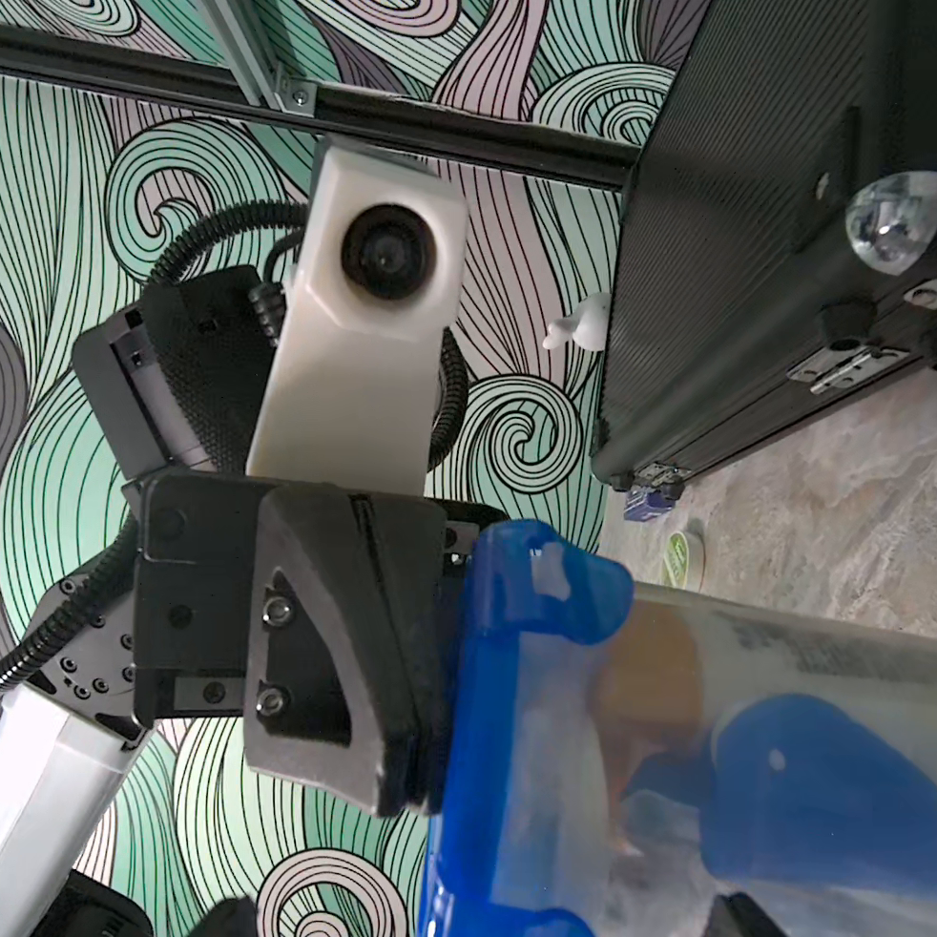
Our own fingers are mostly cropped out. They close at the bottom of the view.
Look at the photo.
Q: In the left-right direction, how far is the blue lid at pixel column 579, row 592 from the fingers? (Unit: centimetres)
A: The horizontal offset in the image from the tool tip to the blue lid at pixel column 579, row 592 is 1.8 cm right.
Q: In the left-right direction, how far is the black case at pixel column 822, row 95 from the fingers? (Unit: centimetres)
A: The horizontal offset in the image from the tool tip to the black case at pixel column 822, row 95 is 10.6 cm right.
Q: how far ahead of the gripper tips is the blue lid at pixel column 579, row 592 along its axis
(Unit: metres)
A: Counting only the direction the gripper points, the blue lid at pixel column 579, row 592 is ahead of the jaw tips by 0.033 m.
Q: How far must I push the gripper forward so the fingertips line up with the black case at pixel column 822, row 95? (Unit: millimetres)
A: Projected onto the approach axis, the distance from the fingertips to the black case at pixel column 822, row 95 comes to 173 mm.
